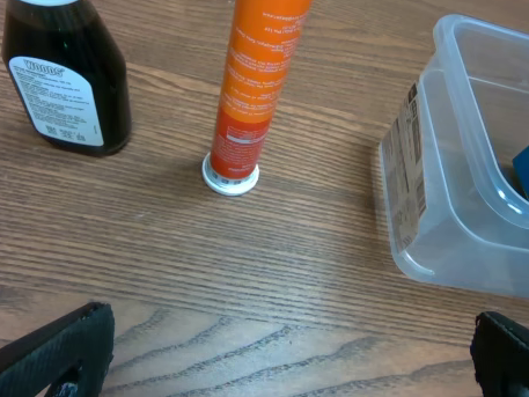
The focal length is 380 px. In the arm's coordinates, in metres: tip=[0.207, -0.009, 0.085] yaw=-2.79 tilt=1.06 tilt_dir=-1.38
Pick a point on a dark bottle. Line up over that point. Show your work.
Dark bottle: at (63, 58)
Going straight down, the gripper lands at: (230, 375)
Offset right in the picture ~ -0.092 m
Offset up in the picture ~ 0.108 m
Picture right, in the arm's axes = (cos(yaw), sin(yaw)) = (cos(-2.79), sin(-2.79)) = (-0.939, -0.344)
Picture up, in the arm's axes = (-sin(yaw), cos(yaw)) = (0.344, -0.939)
Move = offset right * picture right + offset up * picture up = -0.092 * (-0.939, -0.344) + 0.108 * (0.344, -0.939) = (0.124, -0.070) m
New position = tip + move = (0.207, -0.009) + (0.124, -0.070) = (0.331, -0.079) m
Distance to move = sqrt(0.124**2 + (-0.070)**2) = 0.142 m
Already lined up (within 0.02 m)? 0.142 >= 0.02, so no
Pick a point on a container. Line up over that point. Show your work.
Container: at (497, 247)
Going straight down, the gripper lands at: (230, 375)
Offset right in the picture ~ 0.110 m
Offset up in the picture ~ 0.051 m
Picture right, in the arm's axes = (cos(yaw), sin(yaw)) = (cos(-2.79), sin(-2.79)) = (-0.939, -0.344)
Picture up, in the arm's axes = (-sin(yaw), cos(yaw)) = (0.344, -0.939)
Move = offset right * picture right + offset up * picture up = 0.110 * (-0.939, -0.344) + 0.051 * (0.344, -0.939) = (-0.086, -0.086) m
New position = tip + move = (0.207, -0.009) + (-0.086, -0.086) = (0.121, -0.095) m
Distance to move = sqrt((-0.086)**2 + (-0.086)**2) = 0.122 m
Already lined up (within 0.02 m)? 0.122 >= 0.02, so no
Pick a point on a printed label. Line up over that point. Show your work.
Printed label: at (54, 88)
Going straight down, the gripper lands at: (230, 375)
Offset right in the picture ~ -0.099 m
Offset up in the picture ~ 0.109 m
Picture right, in the arm's axes = (cos(yaw), sin(yaw)) = (cos(-2.79), sin(-2.79)) = (-0.939, -0.344)
Picture up, in the arm's axes = (-sin(yaw), cos(yaw)) = (0.344, -0.939)
Move = offset right * picture right + offset up * picture up = -0.099 * (-0.939, -0.344) + 0.109 * (0.344, -0.939) = (0.130, -0.068) m
New position = tip + move = (0.207, -0.009) + (0.130, -0.068) = (0.337, -0.077) m
Distance to move = sqrt(0.130**2 + (-0.068)**2) = 0.147 m
Already lined up (within 0.02 m)? 0.147 >= 0.02, so no
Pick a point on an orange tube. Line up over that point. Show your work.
Orange tube: at (273, 4)
Going straight down, the gripper lands at: (230, 375)
Offset right in the picture ~ -0.013 m (as if seen from straight overhead; perspective puts the point's pixel right of the landing spot)
Offset up in the picture ~ 0.101 m
Picture right, in the arm's axes = (cos(yaw), sin(yaw)) = (cos(-2.79), sin(-2.79)) = (-0.939, -0.344)
Picture up, in the arm's axes = (-sin(yaw), cos(yaw)) = (0.344, -0.939)
Move = offset right * picture right + offset up * picture up = -0.013 * (-0.939, -0.344) + 0.101 * (0.344, -0.939) = (0.047, -0.090) m
New position = tip + move = (0.207, -0.009) + (0.047, -0.090) = (0.254, -0.099) m
Distance to move = sqrt(0.047**2 + (-0.090)**2) = 0.102 m
Already lined up (within 0.02 m)? 0.102 >= 0.02, so no
